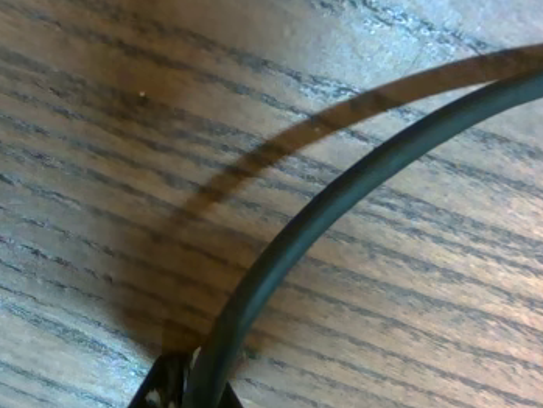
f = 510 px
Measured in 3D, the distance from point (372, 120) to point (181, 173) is 3 cm.
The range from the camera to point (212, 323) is 9 cm.
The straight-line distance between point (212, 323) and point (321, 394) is 3 cm.
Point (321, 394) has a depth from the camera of 10 cm.
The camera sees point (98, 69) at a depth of 7 cm.
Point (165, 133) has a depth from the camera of 8 cm.
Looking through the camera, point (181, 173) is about 8 cm away.
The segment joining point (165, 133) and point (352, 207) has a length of 3 cm.
